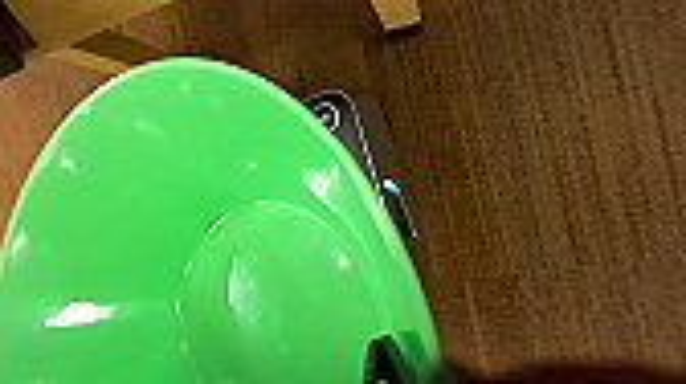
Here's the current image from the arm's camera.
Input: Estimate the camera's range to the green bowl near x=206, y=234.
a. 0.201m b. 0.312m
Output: a.
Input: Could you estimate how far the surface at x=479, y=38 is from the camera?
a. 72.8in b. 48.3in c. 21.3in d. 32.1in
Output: d.
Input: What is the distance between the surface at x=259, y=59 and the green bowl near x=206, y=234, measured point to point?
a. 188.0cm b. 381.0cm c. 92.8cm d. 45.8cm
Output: c.
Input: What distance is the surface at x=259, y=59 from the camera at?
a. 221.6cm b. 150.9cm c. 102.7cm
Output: c.
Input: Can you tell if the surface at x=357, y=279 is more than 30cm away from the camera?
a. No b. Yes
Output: a.
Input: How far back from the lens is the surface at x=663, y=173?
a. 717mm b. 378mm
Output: a.
